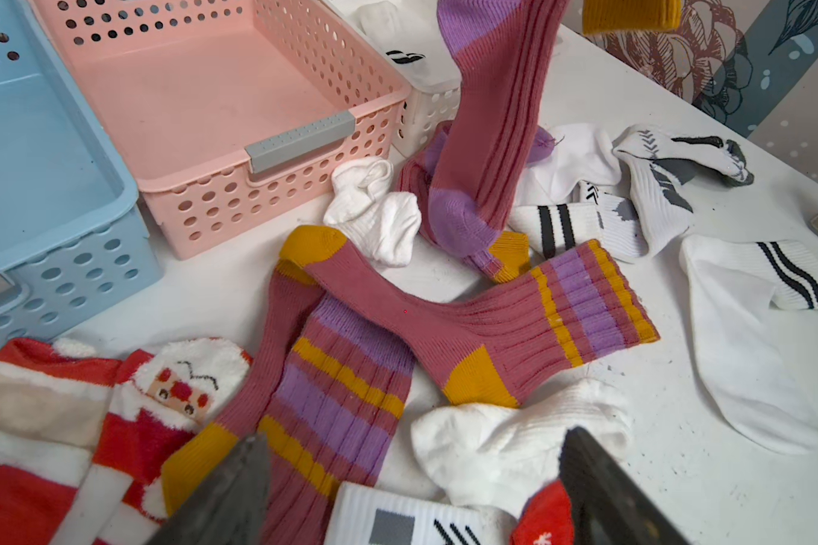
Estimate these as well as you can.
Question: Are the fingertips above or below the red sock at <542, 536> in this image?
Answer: Above

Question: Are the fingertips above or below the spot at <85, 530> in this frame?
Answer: Above

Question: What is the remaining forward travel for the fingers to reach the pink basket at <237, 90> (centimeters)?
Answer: 36.5 cm

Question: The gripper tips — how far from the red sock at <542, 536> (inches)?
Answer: 7.2 in

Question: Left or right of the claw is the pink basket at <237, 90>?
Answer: Left

